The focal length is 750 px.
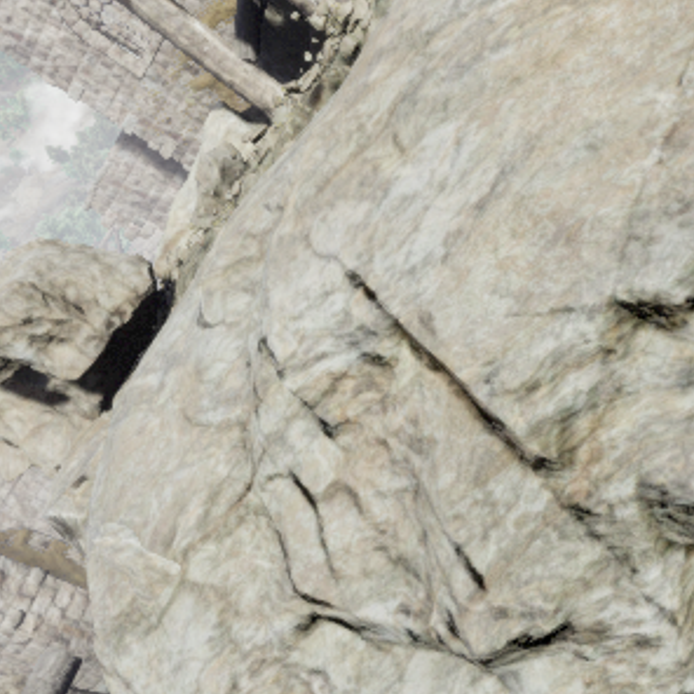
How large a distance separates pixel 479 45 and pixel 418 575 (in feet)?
9.01

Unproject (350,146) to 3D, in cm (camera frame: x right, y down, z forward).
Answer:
(3, -120, 434)

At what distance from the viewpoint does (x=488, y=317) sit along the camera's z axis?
128 inches

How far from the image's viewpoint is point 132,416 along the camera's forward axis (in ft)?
21.8

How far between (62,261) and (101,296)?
0.90m

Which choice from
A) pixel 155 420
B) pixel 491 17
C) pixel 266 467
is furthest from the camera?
pixel 155 420

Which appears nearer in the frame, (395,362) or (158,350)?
(395,362)

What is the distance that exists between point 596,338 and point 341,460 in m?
2.01

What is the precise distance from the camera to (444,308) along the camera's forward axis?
3.48 m

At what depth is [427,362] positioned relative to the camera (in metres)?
3.87

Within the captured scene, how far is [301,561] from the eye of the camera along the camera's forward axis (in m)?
4.80

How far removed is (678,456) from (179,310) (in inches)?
198

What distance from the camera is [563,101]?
124 inches

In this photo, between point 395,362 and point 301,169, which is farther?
point 301,169

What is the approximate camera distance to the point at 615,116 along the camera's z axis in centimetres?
293

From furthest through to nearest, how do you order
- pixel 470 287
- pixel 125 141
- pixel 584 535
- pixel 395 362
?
pixel 125 141, pixel 395 362, pixel 470 287, pixel 584 535

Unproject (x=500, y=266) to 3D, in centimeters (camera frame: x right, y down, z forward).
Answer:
(68, -37, 323)

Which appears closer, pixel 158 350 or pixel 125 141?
pixel 158 350

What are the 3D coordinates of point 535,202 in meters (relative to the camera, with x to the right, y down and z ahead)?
(0.82, -0.63, 3.11)

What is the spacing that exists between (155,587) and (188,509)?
58cm

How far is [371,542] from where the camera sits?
4.37 m

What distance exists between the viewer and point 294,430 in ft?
16.0

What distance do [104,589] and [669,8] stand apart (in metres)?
5.56
